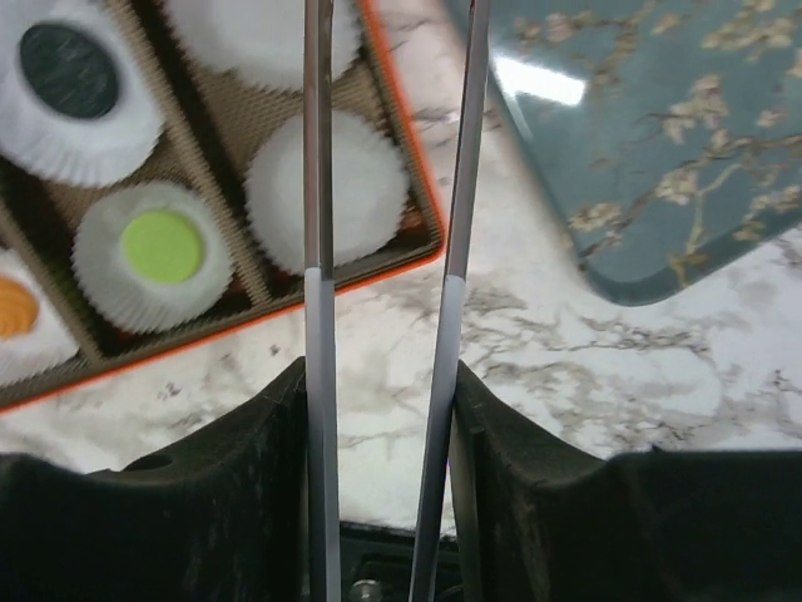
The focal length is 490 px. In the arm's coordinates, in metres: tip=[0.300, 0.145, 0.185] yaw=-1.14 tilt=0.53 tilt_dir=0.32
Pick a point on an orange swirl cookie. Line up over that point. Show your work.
Orange swirl cookie: at (18, 301)
Where the gripper would land: (380, 266)
Offset right in the picture ≈ -0.222 m
Offset up in the picture ≈ -0.024 m
Picture right, in the arm's axes = (cos(yaw), sin(yaw)) = (cos(-1.14), sin(-1.14)) = (0.418, -0.909)
Picture up, in the arm's axes = (-sin(yaw), cos(yaw)) = (0.909, 0.418)
Move = offset right · picture right + offset up · picture up = -0.222 · (0.418, -0.909) + (-0.024) · (0.909, 0.418) = (-0.115, 0.192) m
Goal = tip + move = (0.300, 0.145) + (-0.115, 0.192) = (0.185, 0.337) m
Length of the move = √((-0.115)² + 0.192²) = 0.224 m
Lined up before the move (within 0.02 m)? 0.224 ≥ 0.02, so no
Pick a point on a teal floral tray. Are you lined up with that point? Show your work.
Teal floral tray: at (653, 109)
Where the gripper would land: (380, 266)
Offset right in the picture ≈ 0.161 m
Offset up in the picture ≈ 0.078 m
Picture right, in the arm's axes = (cos(yaw), sin(yaw)) = (cos(-1.14), sin(-1.14)) = (0.418, -0.909)
Picture up, in the arm's axes = (-sin(yaw), cos(yaw)) = (0.909, 0.418)
Move = offset right · picture right + offset up · picture up = 0.161 · (0.418, -0.909) + 0.078 · (0.909, 0.418) = (0.138, -0.114) m
Goal = tip + move = (0.300, 0.145) + (0.138, -0.114) = (0.438, 0.031) m
Length of the move = √(0.138² + (-0.114)²) = 0.179 m
Lined up (within 0.02 m)? 0.179 ≥ 0.02, so no
